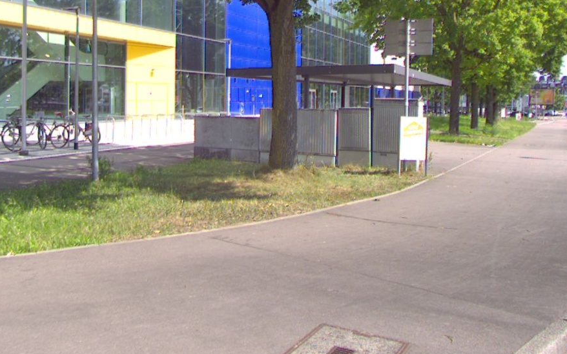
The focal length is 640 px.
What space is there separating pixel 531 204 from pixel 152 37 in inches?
1119

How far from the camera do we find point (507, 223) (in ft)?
27.8

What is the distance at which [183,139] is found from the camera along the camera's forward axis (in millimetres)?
23239

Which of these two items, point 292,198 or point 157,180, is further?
point 157,180

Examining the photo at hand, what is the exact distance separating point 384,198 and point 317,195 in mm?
949

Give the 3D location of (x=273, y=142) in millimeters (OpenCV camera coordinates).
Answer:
(-211, -619, 12009)

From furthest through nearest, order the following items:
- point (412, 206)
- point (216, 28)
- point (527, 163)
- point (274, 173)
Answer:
point (216, 28) > point (527, 163) > point (274, 173) > point (412, 206)

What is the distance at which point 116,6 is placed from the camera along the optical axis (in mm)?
52935

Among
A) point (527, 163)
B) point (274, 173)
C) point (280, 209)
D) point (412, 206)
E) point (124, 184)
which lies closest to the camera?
point (280, 209)

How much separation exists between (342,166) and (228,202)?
281 inches

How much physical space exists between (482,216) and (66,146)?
1327cm

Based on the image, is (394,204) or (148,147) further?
(148,147)

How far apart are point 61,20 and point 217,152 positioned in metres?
15.0

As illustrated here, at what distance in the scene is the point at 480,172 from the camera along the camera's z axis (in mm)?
15340

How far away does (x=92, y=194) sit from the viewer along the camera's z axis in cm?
976

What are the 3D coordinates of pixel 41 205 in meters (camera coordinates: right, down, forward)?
(-3.35, 0.41, 8.55)

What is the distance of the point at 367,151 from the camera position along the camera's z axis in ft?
51.4

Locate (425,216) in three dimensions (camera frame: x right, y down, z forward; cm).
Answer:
(170, 45, 848)

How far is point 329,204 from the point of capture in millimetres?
9076

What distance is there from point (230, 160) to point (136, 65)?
20999 mm

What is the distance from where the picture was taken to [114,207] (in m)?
7.91

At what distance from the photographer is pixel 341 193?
34.5 feet

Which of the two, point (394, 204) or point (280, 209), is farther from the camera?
point (394, 204)
